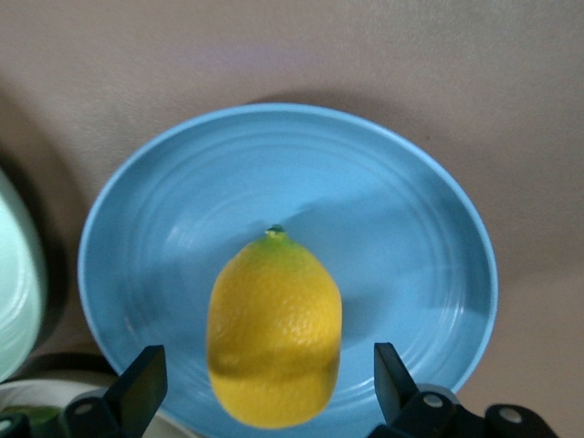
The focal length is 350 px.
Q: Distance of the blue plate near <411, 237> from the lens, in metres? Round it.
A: 0.16 metres
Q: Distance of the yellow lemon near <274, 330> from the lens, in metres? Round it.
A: 0.13 metres
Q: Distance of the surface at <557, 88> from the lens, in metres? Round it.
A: 0.15 metres
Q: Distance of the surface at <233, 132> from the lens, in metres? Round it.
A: 0.14 metres
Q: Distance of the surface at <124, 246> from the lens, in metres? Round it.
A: 0.17 metres
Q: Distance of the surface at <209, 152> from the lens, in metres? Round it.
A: 0.15 metres
